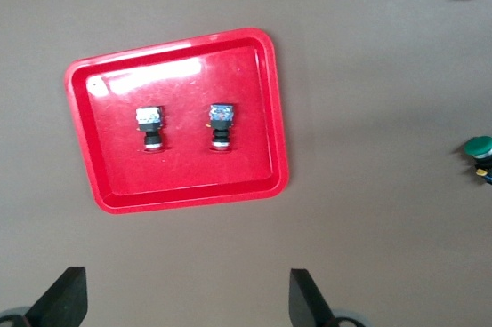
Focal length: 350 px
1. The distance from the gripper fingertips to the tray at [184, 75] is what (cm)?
It's 43.8 cm.
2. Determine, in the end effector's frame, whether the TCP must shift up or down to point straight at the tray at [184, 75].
It's up.
